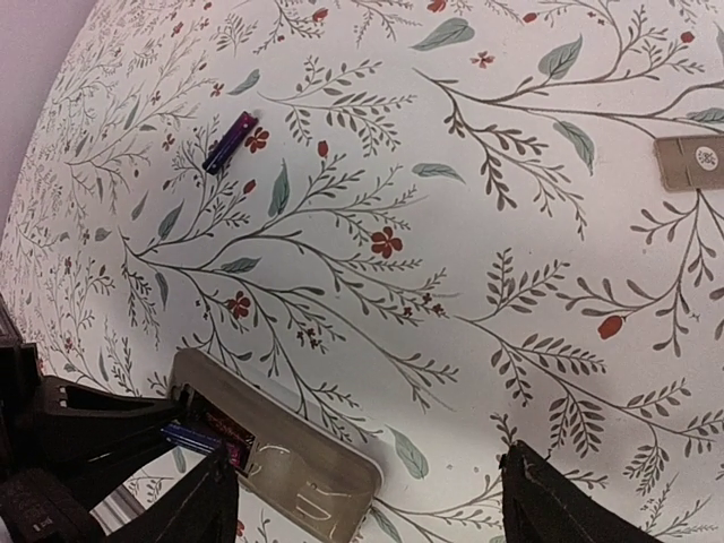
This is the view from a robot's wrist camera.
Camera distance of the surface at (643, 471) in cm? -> Somewhere near 11.2cm.
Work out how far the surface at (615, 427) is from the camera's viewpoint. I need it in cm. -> Its depth is about 12.1cm.
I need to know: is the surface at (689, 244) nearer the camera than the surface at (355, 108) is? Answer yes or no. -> yes
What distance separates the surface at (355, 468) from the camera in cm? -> 14.5cm.
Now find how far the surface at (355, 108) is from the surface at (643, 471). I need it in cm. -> It comes to 21.5cm.
